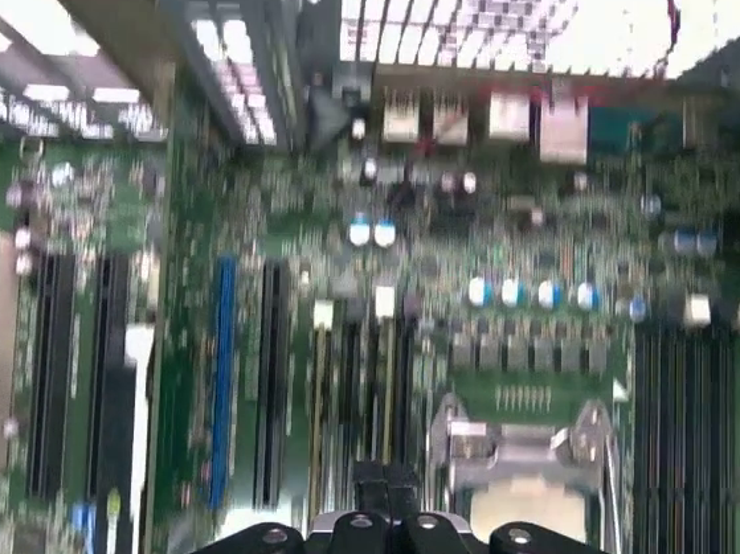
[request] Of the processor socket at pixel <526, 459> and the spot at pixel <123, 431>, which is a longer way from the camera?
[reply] the processor socket at pixel <526, 459>
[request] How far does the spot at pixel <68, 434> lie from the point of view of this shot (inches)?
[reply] 7.4 inches
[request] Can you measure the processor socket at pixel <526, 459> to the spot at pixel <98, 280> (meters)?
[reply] 0.170 meters
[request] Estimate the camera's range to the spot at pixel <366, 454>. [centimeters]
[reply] 19.3 centimeters
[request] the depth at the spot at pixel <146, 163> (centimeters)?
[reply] 19.8 centimeters
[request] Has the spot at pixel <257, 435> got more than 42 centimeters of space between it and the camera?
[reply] no
